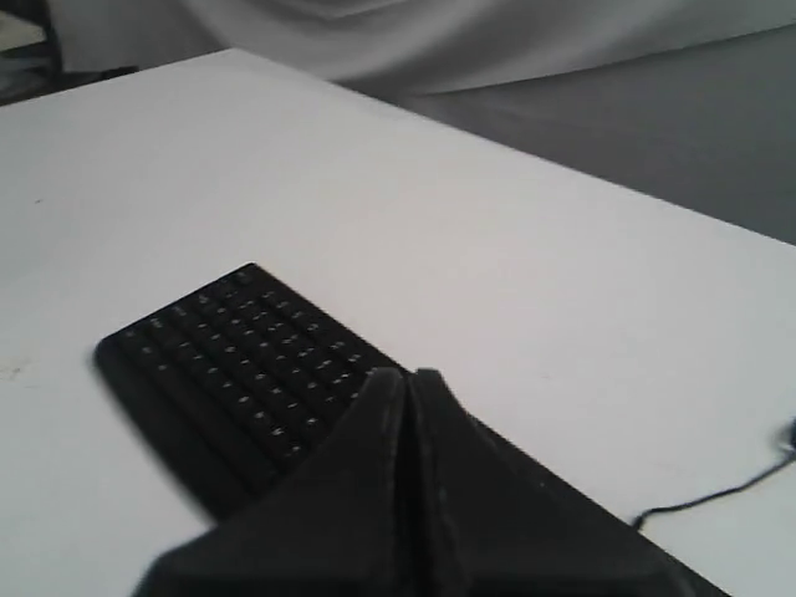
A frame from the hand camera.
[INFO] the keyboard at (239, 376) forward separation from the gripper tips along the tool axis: 26.9 cm
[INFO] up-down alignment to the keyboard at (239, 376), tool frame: 13.8 cm down
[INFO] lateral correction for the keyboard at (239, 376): left
